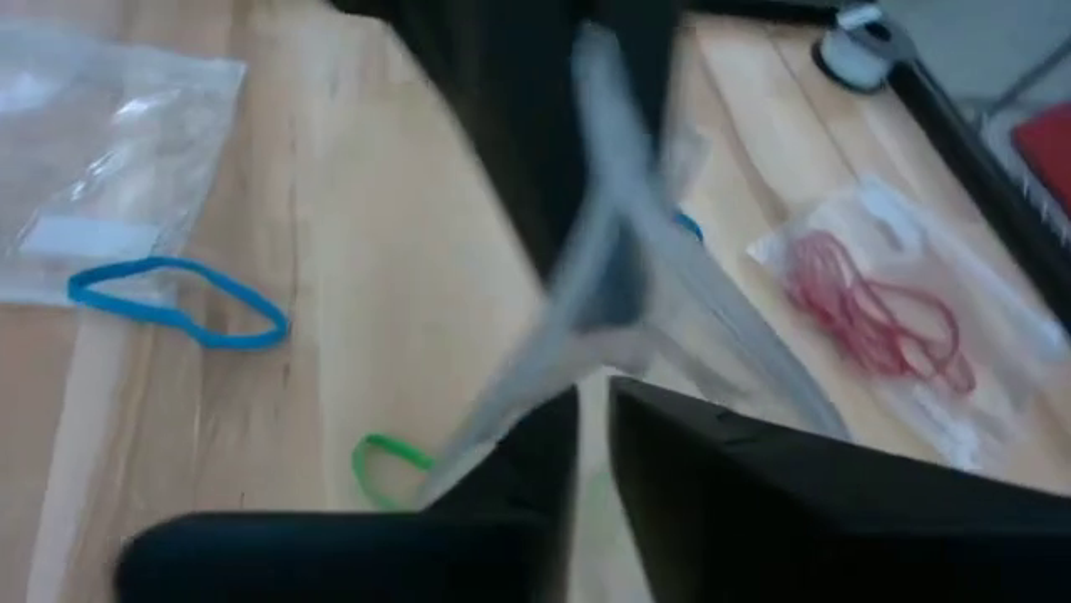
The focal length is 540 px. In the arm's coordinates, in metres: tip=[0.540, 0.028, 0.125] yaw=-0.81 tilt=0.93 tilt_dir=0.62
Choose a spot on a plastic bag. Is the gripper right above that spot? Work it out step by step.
Plastic bag: at (931, 325)
Where the gripper would land: (505, 517)
Offset right in the image ≈ 0.252 m
Offset up in the image ≈ 0.119 m
Image right, in the arm's axes = (cos(yaw), sin(yaw)) = (cos(-0.81), sin(-0.81)) = (0.689, -0.724)
Image up, in the arm's axes = (-sin(yaw), cos(yaw)) = (0.724, 0.689)
Move = offset right * image right + offset up * image up = 0.252 * (0.689, -0.724) + 0.119 * (0.724, 0.689) = (0.260, -0.100) m
New position = tip + move = (0.540, 0.028) + (0.260, -0.100) = (0.800, -0.072) m
Distance to move = sqrt(0.260^2 + (-0.100)^2) = 0.279 m
Lined up (within 0.02 m)? 0.279 >= 0.02, so no
